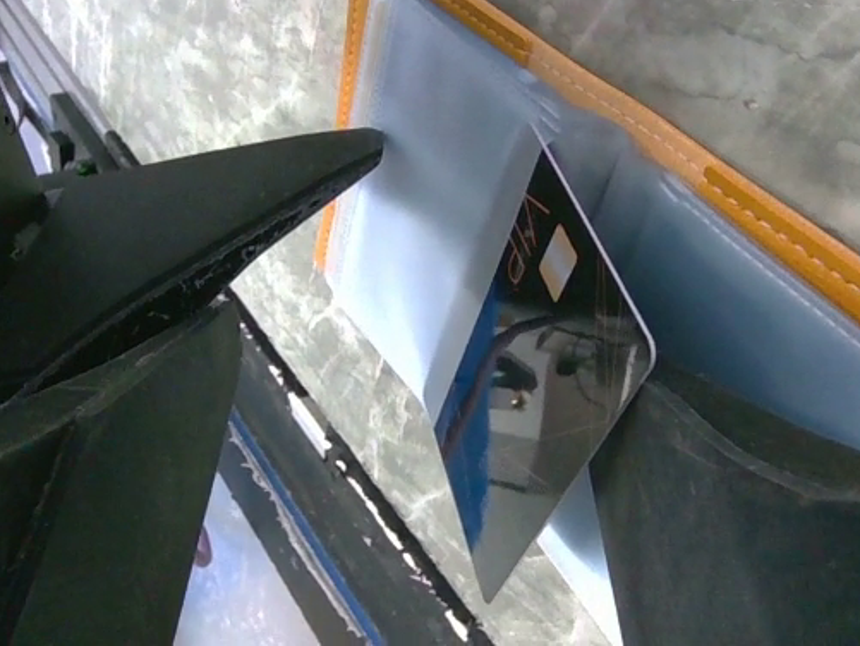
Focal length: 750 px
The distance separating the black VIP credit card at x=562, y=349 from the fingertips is 34 mm.
